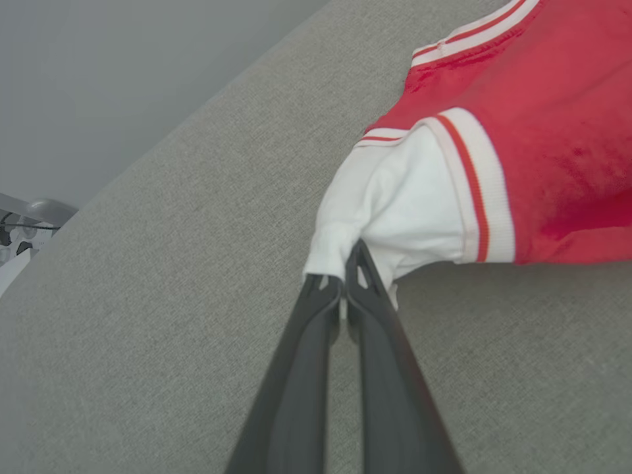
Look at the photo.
Input: Which is further off, the white sleeve at x=397, y=203 or the spot at x=143, y=44?
Output: spot at x=143, y=44
Input: Is the spot at x=172, y=81 nearer than 30 centimeters to the camera or not? Answer yes or no.
Output: No.
Input: Distance of the spot at x=505, y=331 from the lens (centimetres)?
Output: 16.8
Input: So how far is the spot at x=172, y=81 from the white sleeve at x=397, y=203 (centimetres)?
Output: 49.3
